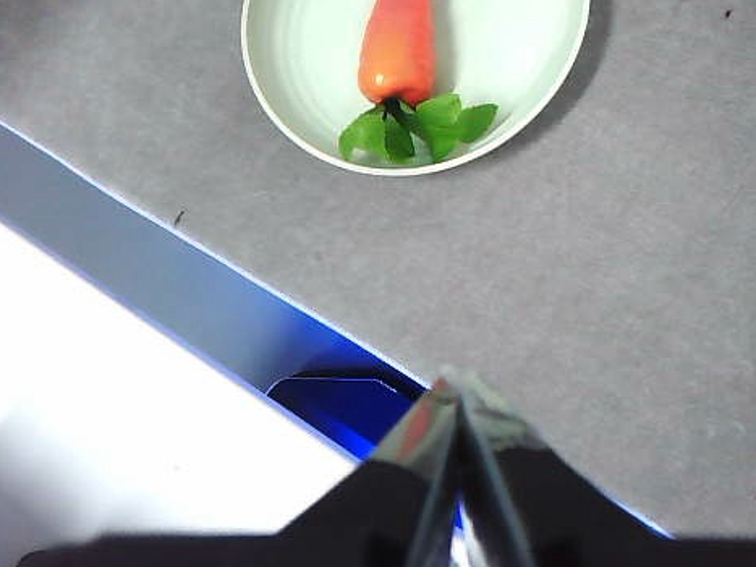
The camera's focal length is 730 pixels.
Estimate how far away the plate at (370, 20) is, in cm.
42.2
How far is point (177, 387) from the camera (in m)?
0.40
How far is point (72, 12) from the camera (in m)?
0.47
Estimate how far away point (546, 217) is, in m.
0.39
